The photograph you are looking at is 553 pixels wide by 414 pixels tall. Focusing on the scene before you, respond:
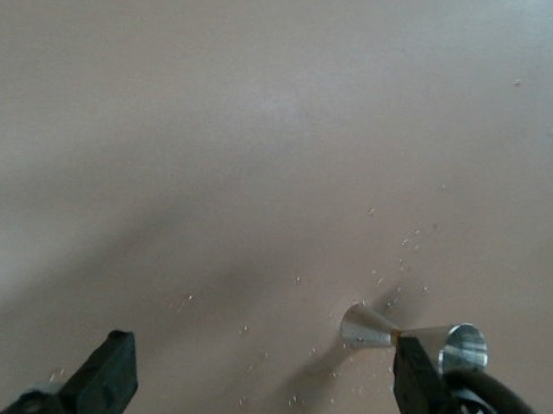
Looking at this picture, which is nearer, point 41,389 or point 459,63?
point 41,389

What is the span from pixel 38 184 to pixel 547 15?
2.162ft

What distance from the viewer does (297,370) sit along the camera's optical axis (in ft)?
1.227

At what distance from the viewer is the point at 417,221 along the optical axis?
17.61 inches

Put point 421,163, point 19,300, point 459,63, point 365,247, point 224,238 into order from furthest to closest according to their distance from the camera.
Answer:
point 459,63 > point 421,163 > point 365,247 > point 224,238 > point 19,300

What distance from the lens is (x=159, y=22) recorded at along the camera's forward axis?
0.329 meters

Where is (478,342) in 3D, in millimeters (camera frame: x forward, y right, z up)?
(326, 151, -102)

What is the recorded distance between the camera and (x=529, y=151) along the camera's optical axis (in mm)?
549

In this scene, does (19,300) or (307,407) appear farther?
(307,407)

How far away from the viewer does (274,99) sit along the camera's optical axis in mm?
374

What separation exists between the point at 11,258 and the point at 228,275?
145 millimetres

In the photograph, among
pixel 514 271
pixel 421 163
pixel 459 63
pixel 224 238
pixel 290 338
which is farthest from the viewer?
pixel 514 271

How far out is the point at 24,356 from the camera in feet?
0.924

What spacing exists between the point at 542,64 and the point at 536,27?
0.164ft

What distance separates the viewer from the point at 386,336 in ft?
1.199

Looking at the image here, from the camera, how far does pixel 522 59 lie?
0.552 metres

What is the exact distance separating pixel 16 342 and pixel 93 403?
0.193 metres

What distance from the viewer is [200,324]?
0.336m

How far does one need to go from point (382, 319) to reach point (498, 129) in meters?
0.295

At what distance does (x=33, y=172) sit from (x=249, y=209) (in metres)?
0.154

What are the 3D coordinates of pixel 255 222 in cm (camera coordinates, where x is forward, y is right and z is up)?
(36.1, -1.7, -1.2)

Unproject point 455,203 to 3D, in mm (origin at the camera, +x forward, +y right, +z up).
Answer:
(476, 197, 5)

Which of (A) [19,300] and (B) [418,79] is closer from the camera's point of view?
(A) [19,300]
